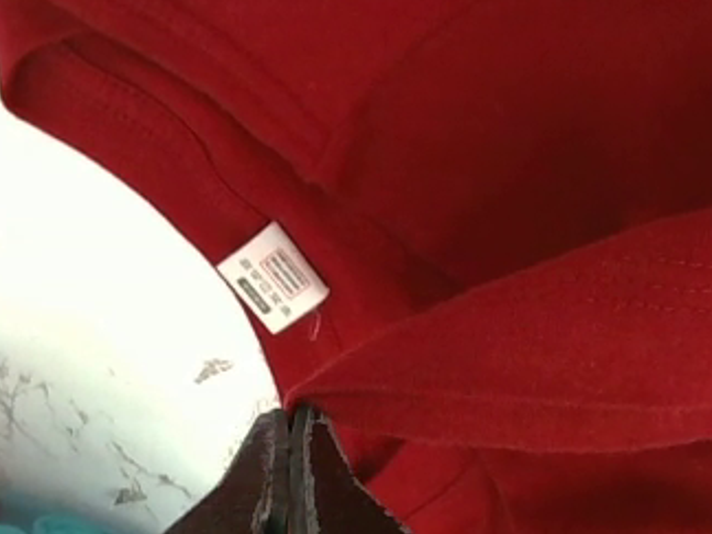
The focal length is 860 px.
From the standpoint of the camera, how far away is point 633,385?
16.8cm

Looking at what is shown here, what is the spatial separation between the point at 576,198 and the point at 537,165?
0.013 metres

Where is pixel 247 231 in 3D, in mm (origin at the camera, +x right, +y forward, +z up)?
(-30, 237, 9)

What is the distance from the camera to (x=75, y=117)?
9.22 inches

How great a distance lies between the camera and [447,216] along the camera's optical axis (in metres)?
0.226

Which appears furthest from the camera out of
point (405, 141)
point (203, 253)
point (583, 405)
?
point (203, 253)

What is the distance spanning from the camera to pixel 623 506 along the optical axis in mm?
227

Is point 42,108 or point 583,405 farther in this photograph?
point 42,108

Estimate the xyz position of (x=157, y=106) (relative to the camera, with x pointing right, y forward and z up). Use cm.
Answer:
(-5.4, 23.1, 4.3)

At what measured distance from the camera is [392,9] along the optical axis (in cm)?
21.1

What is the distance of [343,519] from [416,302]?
0.145 meters

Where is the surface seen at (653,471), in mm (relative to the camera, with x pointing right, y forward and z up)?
(76, 222, -52)

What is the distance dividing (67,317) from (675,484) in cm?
18.4

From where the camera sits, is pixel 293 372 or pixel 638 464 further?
pixel 293 372

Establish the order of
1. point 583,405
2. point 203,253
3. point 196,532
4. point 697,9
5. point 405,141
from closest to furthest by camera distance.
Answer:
1. point 196,532
2. point 583,405
3. point 697,9
4. point 405,141
5. point 203,253

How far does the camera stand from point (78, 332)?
0.269 meters

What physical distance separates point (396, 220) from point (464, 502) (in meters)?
0.082

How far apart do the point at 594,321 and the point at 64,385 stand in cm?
18.2

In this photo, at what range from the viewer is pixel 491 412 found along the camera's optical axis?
0.544 feet

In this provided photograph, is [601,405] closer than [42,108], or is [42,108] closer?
[601,405]

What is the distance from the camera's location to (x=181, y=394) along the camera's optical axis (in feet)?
0.883

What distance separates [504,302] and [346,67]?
7.9 centimetres

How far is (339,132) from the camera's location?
0.222m
